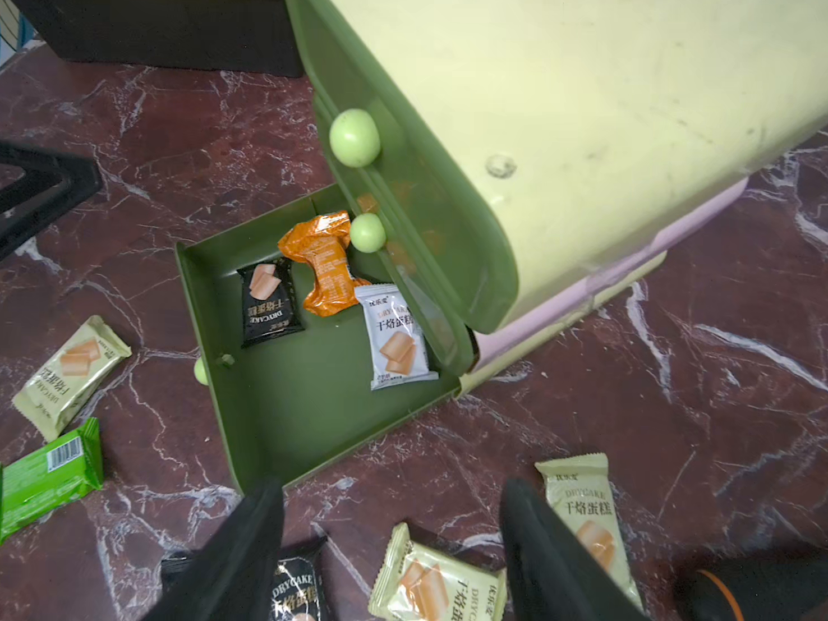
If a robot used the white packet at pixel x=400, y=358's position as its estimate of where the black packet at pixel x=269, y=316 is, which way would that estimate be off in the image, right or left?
right
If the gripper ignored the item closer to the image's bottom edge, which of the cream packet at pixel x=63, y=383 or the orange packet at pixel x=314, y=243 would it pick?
the orange packet
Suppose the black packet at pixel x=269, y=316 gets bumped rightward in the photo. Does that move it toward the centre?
yes
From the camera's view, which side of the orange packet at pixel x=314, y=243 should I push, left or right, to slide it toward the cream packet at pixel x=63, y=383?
right
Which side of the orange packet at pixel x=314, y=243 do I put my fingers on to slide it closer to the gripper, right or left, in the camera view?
left
